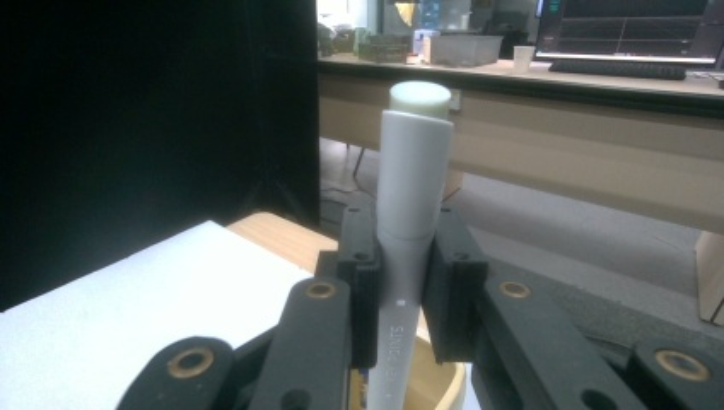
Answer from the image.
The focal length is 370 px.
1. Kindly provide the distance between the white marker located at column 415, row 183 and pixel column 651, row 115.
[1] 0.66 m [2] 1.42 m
2
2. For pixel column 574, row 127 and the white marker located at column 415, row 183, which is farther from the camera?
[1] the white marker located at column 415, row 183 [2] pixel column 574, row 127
2
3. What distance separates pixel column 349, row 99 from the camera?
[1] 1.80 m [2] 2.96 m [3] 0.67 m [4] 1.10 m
1
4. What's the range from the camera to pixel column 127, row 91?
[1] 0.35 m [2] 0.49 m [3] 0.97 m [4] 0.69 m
3
